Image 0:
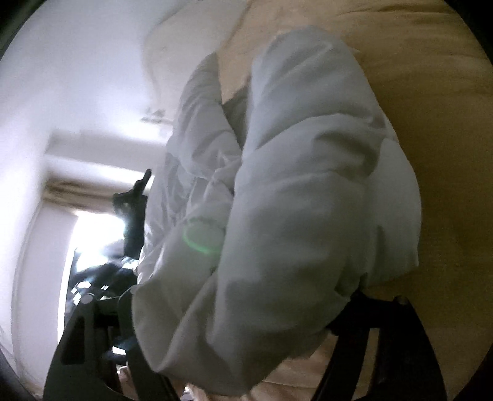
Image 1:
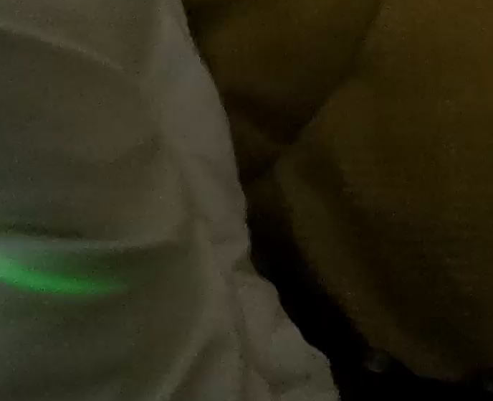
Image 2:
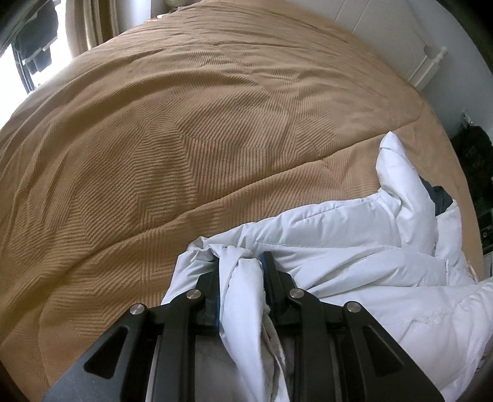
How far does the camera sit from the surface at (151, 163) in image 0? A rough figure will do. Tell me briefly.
Looks like 1.7 meters.

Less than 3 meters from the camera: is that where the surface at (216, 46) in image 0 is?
yes

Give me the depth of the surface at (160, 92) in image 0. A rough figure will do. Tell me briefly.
It's about 1.3 meters away.

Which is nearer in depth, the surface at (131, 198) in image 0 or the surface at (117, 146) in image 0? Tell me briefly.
The surface at (131, 198) in image 0 is in front.

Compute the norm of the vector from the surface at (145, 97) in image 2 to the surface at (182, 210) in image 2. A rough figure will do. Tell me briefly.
Roughly 0.1 meters.

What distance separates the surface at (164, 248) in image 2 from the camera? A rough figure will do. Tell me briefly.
0.1 meters, roughly.

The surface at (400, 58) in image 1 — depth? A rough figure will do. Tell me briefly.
Somewhere near 0.1 meters.

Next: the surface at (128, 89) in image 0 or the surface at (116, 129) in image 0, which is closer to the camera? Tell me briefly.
The nearer one is the surface at (128, 89) in image 0.

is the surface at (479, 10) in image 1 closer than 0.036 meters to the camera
no

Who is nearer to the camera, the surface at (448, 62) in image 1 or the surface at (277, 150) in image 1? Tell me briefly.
Going with the surface at (448, 62) in image 1.

